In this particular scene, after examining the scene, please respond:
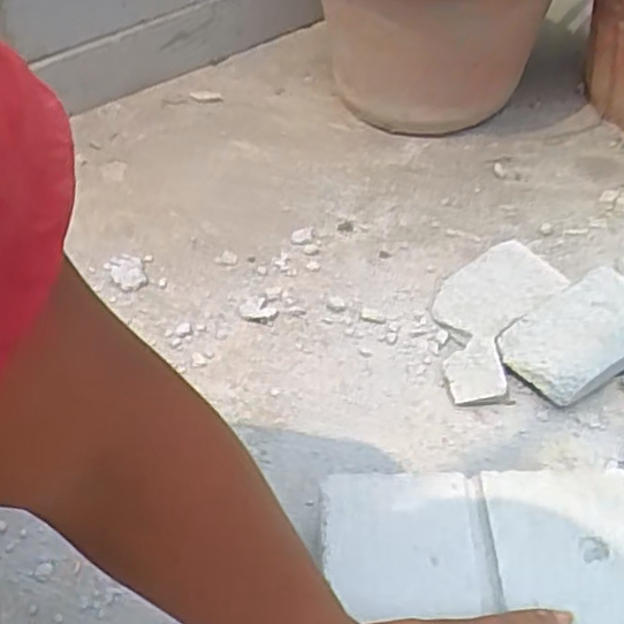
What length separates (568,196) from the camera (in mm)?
796

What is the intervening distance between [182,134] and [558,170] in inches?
16.76

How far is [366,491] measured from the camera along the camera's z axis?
18.53 inches

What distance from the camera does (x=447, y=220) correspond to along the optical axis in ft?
2.53

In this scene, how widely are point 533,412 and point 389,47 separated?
39.6 cm

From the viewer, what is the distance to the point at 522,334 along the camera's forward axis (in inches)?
24.50

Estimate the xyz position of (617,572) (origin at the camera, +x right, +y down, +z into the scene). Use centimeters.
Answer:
(17.7, 15.3, 43.8)

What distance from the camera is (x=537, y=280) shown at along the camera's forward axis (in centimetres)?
66.8

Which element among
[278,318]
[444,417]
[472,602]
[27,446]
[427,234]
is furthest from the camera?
[427,234]

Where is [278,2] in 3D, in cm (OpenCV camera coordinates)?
(-4.8, -39.1, 98.6)

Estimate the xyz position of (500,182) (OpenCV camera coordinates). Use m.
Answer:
(0.192, -0.131, 0.808)

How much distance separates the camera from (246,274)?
718 millimetres

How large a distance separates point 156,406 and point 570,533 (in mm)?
312

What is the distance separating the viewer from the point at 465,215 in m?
0.77

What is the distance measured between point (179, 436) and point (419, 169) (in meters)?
0.62

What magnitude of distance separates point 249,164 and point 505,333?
1.203ft

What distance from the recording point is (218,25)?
96.0 centimetres

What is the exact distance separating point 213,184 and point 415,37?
0.25 metres

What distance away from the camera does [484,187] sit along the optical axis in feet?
2.62

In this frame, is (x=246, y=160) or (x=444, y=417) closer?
(x=444, y=417)

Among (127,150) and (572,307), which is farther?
(127,150)

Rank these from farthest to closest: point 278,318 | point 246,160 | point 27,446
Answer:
point 246,160 → point 278,318 → point 27,446
